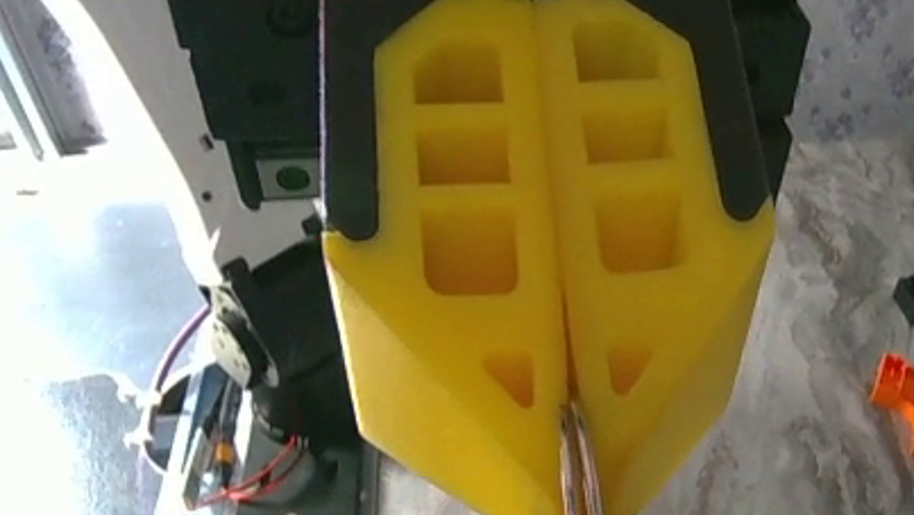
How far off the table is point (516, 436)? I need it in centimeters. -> 40.4 centimetres
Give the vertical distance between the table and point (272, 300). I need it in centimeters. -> 13.6 centimetres
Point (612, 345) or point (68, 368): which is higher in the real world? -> Point (612, 345)
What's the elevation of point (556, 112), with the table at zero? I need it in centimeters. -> 41.9 centimetres
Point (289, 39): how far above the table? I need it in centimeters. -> 40.9 centimetres
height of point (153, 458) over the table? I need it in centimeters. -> 0.0 centimetres
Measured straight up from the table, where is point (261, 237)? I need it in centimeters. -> 16.3 centimetres
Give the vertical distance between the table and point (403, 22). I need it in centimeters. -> 42.4 centimetres
